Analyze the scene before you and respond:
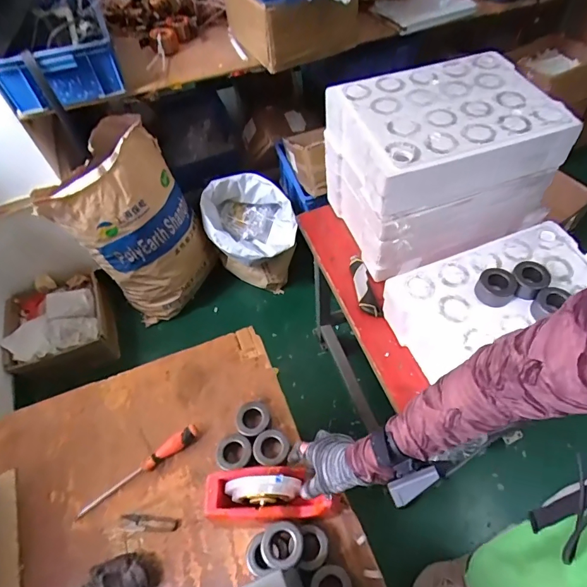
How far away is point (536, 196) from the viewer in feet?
2.61

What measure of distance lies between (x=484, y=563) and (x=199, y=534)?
452 mm

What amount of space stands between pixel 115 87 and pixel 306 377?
1.07 meters

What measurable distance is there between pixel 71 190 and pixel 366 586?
1.17 metres

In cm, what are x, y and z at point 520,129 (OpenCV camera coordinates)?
(38.8, -28.0, 68.3)

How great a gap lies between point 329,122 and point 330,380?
916 millimetres

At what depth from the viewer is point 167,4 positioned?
1282 millimetres

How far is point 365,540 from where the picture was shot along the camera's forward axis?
0.64 m

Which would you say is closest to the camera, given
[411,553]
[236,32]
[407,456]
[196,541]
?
[407,456]

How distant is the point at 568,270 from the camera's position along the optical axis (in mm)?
720

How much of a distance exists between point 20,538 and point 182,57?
1.27m

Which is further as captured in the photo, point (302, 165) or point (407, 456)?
point (302, 165)

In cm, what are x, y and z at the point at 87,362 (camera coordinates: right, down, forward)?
(-68.9, 23.3, 143.9)

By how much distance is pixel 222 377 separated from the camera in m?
0.81

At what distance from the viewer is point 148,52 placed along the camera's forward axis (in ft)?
4.22

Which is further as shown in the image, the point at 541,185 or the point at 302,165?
the point at 302,165

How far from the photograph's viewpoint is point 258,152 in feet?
5.63

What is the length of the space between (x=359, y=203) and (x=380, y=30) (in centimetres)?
86.0

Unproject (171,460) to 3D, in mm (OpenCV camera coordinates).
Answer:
(-212, 293, 738)

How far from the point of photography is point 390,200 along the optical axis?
700 mm

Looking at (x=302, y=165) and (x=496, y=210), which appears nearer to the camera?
(x=496, y=210)

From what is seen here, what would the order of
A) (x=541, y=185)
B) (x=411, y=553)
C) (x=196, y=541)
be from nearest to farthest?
(x=196, y=541)
(x=541, y=185)
(x=411, y=553)

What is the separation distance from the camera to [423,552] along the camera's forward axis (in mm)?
1164
